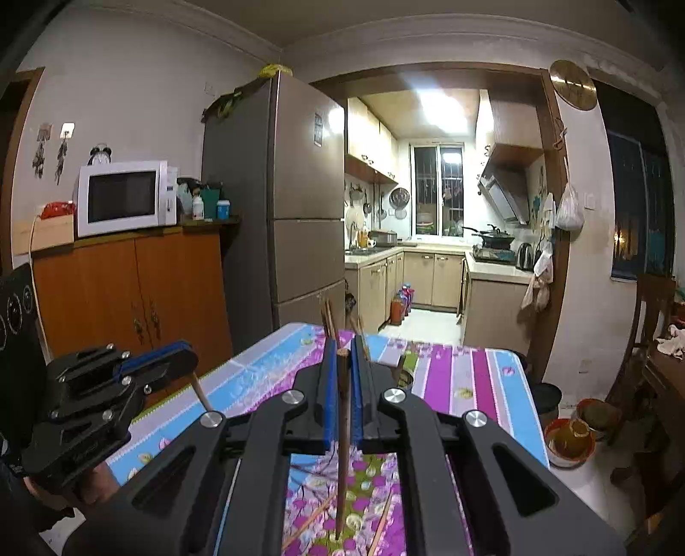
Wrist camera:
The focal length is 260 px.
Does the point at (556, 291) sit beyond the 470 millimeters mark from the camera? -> yes
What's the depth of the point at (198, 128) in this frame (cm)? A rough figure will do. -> 115 centimeters
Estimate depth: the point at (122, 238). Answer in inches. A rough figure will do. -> 25 inches
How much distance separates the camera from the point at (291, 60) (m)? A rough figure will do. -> 1.47 meters
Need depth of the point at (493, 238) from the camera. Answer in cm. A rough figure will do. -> 198 centimeters
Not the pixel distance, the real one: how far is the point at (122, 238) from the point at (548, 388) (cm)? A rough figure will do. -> 218 centimeters
